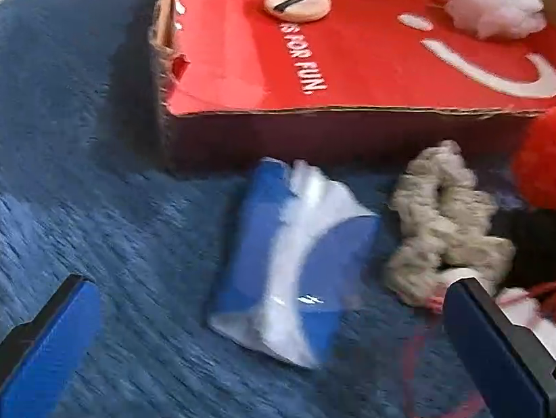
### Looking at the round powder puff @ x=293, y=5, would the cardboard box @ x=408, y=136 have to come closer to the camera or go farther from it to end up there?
farther

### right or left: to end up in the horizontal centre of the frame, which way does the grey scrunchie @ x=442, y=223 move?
left

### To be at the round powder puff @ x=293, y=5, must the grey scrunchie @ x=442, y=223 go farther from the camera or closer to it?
farther

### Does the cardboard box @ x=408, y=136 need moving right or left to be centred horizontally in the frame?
left

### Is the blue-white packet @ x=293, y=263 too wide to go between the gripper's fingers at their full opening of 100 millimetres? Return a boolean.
false

